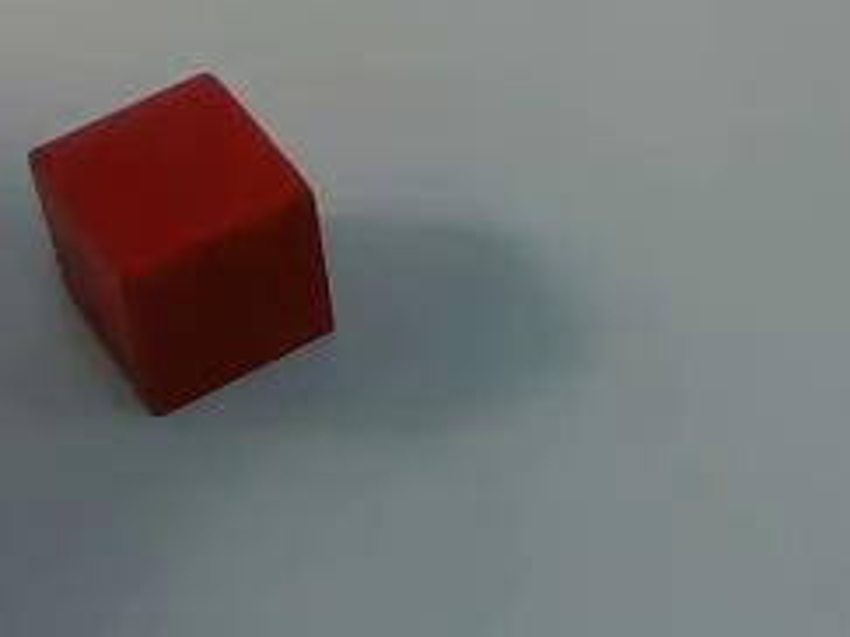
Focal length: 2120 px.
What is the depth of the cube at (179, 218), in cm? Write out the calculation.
True size ≈ 6.7 cm
Edge pixels: (126, 111), (254, 368)
Size in pixels = √((254 − 126)² + (368 − 111)²) = 287 px
Distance from the camera = focal length × true size ÷ size in pixels = 2120 × 6.7 ÷ 287 = 49.5 cm
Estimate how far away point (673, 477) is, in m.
0.481
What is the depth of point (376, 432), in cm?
49.5
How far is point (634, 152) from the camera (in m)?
0.551
